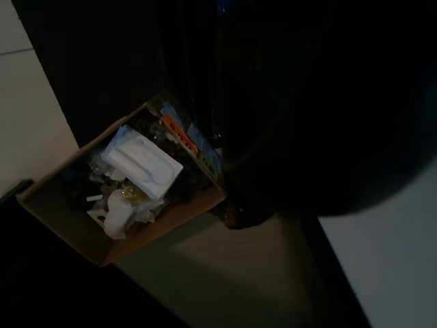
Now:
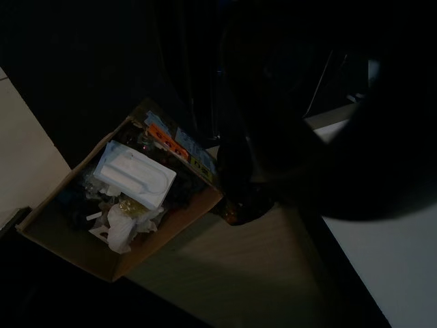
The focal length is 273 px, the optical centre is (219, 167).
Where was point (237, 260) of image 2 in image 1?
[229, 264]
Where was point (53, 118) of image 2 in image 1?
[70, 95]
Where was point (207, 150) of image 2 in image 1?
[216, 150]
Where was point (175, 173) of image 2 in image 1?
[181, 167]
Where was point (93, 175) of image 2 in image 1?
[100, 156]
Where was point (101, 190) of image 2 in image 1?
[106, 173]
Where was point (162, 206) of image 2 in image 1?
[163, 198]
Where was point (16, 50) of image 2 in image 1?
[45, 23]
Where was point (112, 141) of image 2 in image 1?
[125, 126]
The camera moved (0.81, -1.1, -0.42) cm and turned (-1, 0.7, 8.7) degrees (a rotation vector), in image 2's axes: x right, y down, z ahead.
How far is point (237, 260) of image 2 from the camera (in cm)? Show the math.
Same point in image 1: (229, 264)
Lens distortion: small
Corrected for the turn = (229, 264) rotated by (1, -0.7, -8.7) degrees = (240, 256)
Disparity in y = 256 − 260 = -4 px, too small to triangulate
Estimated depth ≈ 91.3 cm
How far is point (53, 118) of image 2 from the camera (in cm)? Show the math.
Same point in image 1: (70, 95)
Lens distortion: small
Corrected for the turn = (70, 95) rotated by (1, -0.7, -8.7) degrees = (55, 113)
Disparity in y = 113 − 118 = -5 px, too small to triangulate
Estimated depth ≈ 66.4 cm
